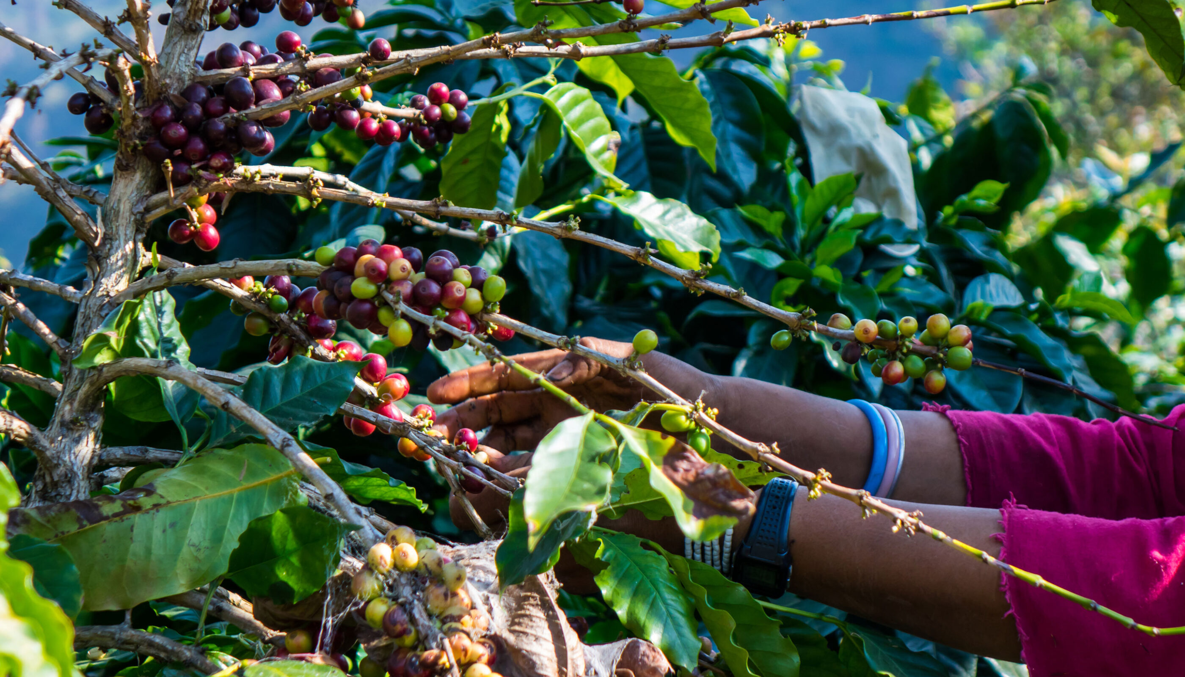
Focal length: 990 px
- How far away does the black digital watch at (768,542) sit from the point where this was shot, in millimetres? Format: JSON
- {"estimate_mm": 522}
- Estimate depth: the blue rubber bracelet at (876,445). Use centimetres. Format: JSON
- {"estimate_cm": 65.1}
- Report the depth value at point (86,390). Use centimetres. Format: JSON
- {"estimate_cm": 40.7}
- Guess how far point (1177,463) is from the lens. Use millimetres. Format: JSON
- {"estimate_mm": 616}
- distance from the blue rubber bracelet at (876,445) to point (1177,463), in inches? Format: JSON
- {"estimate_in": 7.1}
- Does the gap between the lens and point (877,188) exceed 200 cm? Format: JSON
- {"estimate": false}
